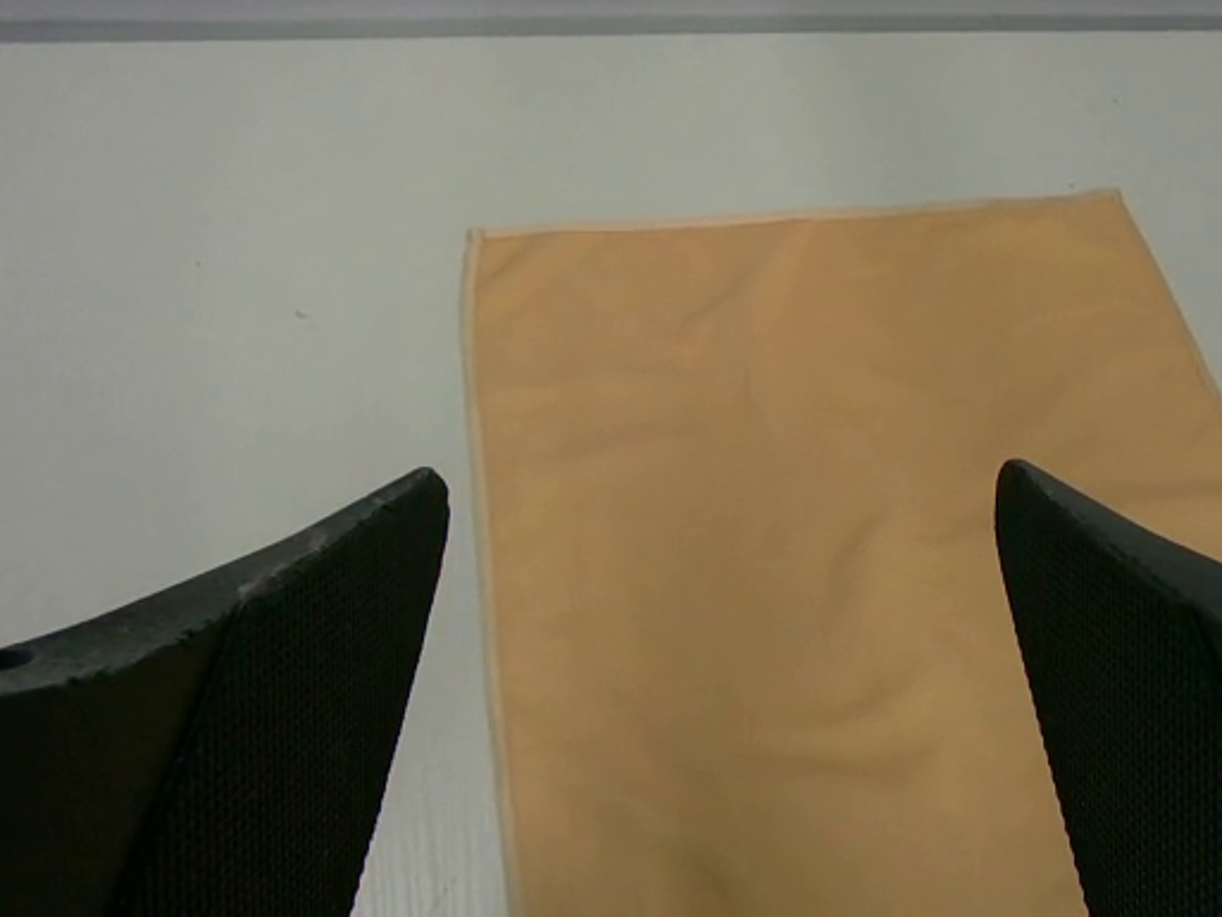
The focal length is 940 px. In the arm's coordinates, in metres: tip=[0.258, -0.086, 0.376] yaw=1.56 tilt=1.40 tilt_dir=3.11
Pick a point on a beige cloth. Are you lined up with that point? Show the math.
Beige cloth: at (749, 427)
Where the gripper would land if lowered straight down: (606, 752)
Offset right in the image: about 0.073 m
Offset up in the image: about 0.182 m
Image right, in the arm's axes = (cos(yaw), sin(yaw)) = (cos(1.56), sin(1.56)) = (0.011, 1.000)
Image up, in the arm's axes = (-sin(yaw), cos(yaw)) = (-1.000, 0.011)
Move = offset right * image right + offset up * image up = 0.073 * (0.011, 1.000) + 0.182 * (-1.000, 0.011) = (-0.181, 0.075) m
New position = tip + move = (0.258, -0.086) + (-0.181, 0.075) = (0.077, -0.011) m
Distance to move = sqrt((-0.181)^2 + 0.075^2) = 0.196 m
Lined up (within 0.02 m)? 0.196 >= 0.02, so no
